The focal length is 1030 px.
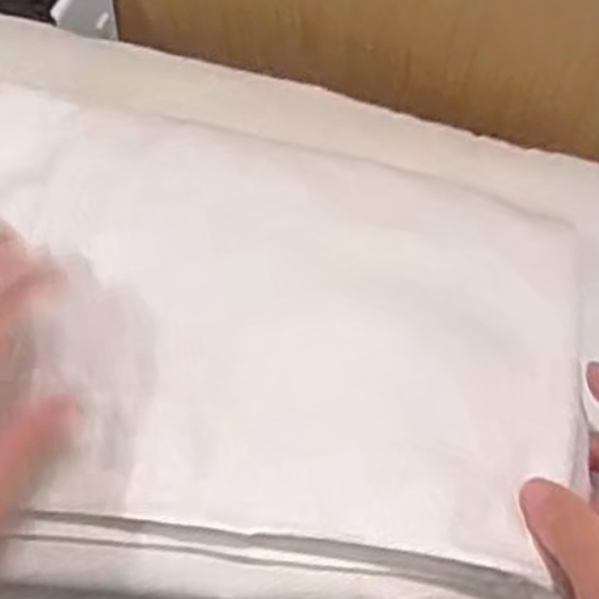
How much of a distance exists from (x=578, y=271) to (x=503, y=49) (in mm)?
225

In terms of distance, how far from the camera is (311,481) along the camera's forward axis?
36.4cm

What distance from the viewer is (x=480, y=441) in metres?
0.382

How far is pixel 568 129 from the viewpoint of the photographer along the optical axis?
65.1 centimetres

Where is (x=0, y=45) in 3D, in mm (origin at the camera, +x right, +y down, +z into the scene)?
(-150, -127, 508)

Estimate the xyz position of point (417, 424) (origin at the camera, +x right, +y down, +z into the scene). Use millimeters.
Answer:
(43, 45, 376)

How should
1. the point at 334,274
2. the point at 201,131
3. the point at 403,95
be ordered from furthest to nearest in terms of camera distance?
the point at 403,95
the point at 201,131
the point at 334,274

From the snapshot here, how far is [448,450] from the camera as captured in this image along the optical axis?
37.5 centimetres

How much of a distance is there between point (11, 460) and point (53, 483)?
0.115 feet

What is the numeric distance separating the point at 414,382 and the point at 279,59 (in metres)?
0.348

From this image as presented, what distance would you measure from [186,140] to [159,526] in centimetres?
16.4

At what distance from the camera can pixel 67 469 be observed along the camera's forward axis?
1.203 ft

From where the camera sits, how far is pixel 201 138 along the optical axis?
0.437 meters

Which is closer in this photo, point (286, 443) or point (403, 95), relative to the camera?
point (286, 443)

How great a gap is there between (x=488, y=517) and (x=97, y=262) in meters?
0.173

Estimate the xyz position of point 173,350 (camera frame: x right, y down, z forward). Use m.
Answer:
(-0.047, 0.019, 0.382)

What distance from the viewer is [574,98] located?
0.633m

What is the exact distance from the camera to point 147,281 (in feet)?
1.290

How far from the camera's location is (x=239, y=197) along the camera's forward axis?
41.6 centimetres

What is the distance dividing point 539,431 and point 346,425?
0.077 metres

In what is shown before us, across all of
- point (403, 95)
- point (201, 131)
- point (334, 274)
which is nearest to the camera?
point (334, 274)

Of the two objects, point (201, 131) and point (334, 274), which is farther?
point (201, 131)
